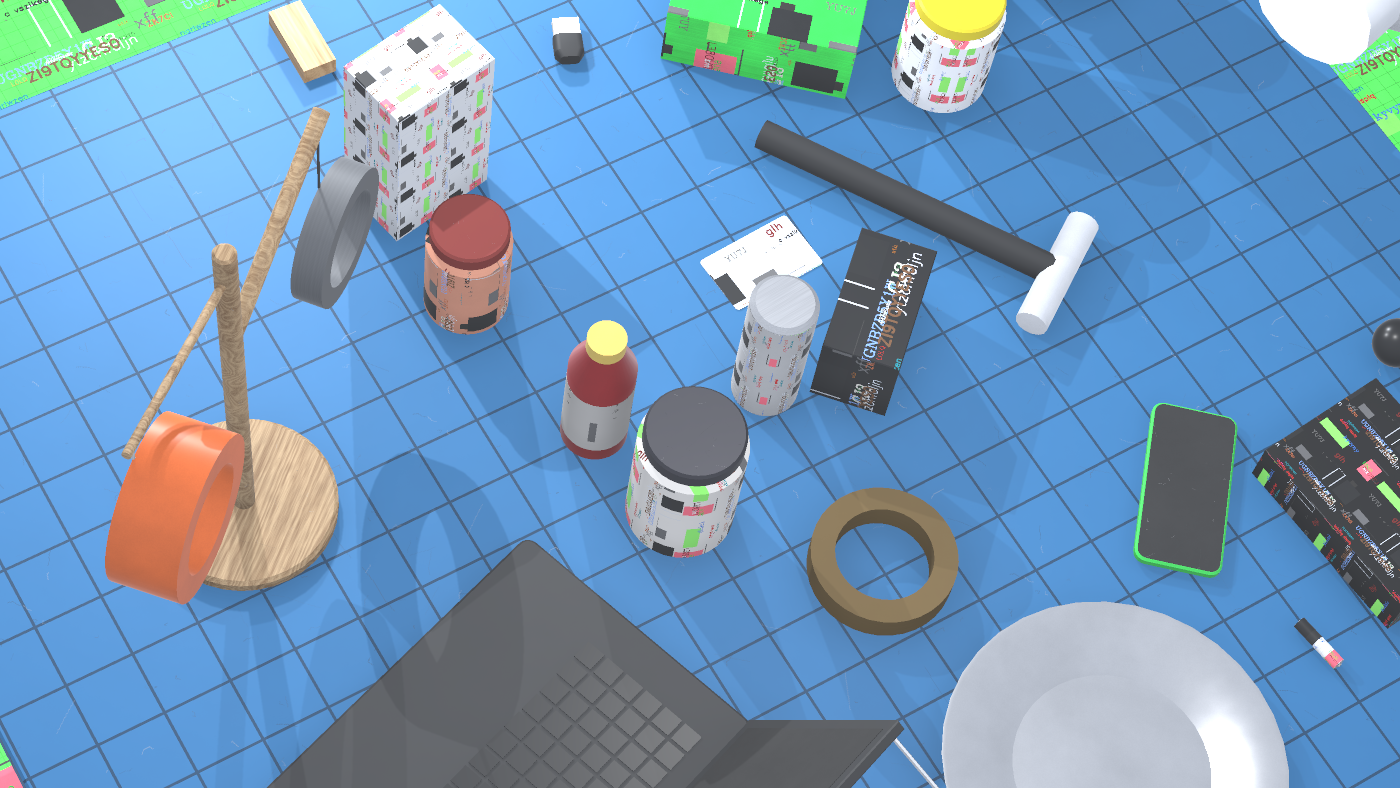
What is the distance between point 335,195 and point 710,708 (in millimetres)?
463

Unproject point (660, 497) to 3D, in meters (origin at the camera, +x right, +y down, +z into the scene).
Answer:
(-0.029, 0.076, 2.099)

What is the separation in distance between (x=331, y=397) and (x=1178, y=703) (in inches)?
27.00

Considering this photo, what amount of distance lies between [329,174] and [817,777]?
553mm

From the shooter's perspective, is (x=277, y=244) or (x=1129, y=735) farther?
(x=1129, y=735)

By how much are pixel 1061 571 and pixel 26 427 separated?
2.613ft

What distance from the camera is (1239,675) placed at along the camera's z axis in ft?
7.090

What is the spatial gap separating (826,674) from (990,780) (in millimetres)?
145

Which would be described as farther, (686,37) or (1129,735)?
(686,37)

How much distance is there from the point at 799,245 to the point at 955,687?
0.404 metres

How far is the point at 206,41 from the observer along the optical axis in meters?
2.363

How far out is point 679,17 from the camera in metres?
2.347

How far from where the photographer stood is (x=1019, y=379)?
89.99 inches

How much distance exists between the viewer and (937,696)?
2145mm

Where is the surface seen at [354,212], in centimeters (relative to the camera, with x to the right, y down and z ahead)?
(-25.6, -13.4, 212.7)

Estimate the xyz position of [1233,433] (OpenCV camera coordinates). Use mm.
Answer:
(422, 31, 2272)

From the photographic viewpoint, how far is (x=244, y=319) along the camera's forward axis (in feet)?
6.369

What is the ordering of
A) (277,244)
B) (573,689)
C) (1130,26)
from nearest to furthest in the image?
(277,244) < (573,689) < (1130,26)

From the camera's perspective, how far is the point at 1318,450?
2.235m

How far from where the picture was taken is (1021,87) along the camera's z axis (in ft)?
7.956

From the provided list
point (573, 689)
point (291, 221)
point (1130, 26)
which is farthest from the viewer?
point (1130, 26)

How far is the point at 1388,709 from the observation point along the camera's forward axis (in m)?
2.178
